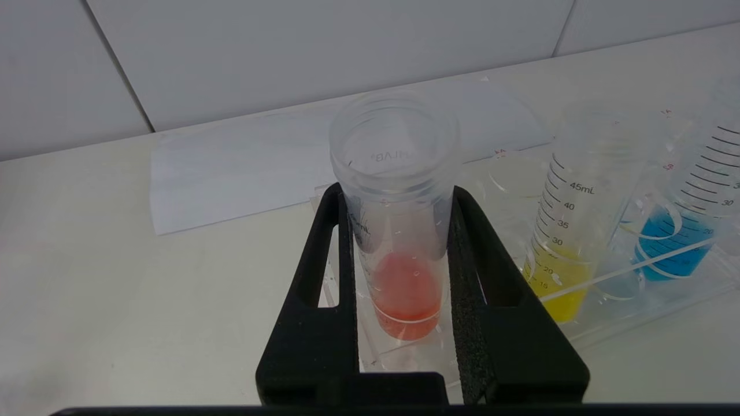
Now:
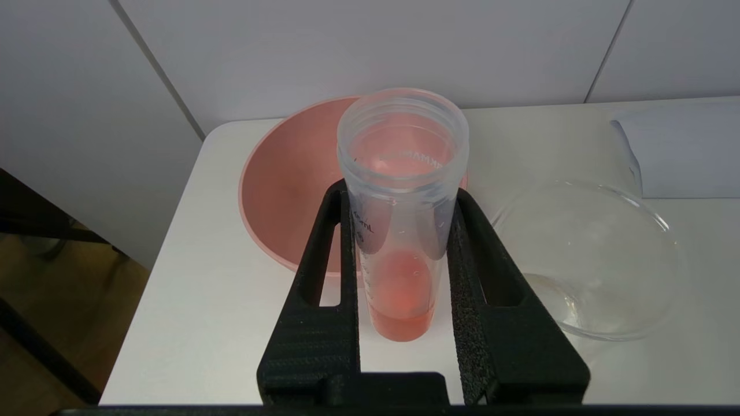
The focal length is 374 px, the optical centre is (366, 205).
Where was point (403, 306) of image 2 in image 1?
moved
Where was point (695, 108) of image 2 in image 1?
[270, 121]
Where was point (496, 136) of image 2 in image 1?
[36, 186]
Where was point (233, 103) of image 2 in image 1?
out of view
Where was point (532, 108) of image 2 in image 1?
[99, 145]
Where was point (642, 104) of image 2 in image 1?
[227, 123]
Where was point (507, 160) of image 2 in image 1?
[35, 215]
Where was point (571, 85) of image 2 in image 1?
[133, 113]
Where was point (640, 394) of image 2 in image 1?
out of view
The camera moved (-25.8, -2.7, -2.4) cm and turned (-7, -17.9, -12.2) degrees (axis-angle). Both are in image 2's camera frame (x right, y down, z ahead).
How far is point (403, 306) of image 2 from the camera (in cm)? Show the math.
Match in image 1: it moved, so can't triangulate
Estimated depth ≈ 13.5 cm
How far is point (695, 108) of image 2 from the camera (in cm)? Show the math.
Match in image 1: (270, 121)
Lens distortion: small
Without the rotation = (270, 121) rotated by (7, 17.9, 12.2) degrees = (412, 68)
Disparity in x = 412 − 695 = -283 px
Pixels from centre = 412 − 366 = 46 px
Depth = (focal length × move right − pixels from centre × move ahead) ÷ disparity = (374 × (-25.8) − 46 × (-2.4)) ÷ (-283) = (-9649.2 − (-110.4)) ÷ (-283) = -9538.8 ÷ (-283) = 33.7 cm
